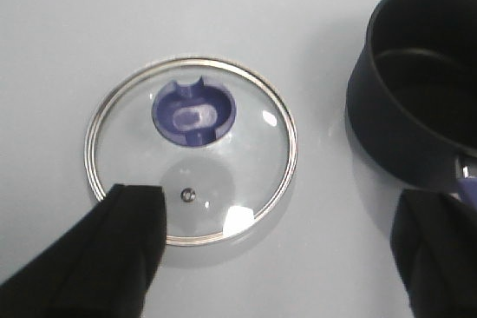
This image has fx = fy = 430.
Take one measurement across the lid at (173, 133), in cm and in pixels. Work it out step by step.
Physical size: about 16.9 cm
Edge pixels: (110, 94), (277, 199)
Apparent size = sqrt((277 - 110)^2 + (199 - 94)^2) = 197 px
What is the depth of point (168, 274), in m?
0.312
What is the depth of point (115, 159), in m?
0.349
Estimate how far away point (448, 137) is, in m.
0.395
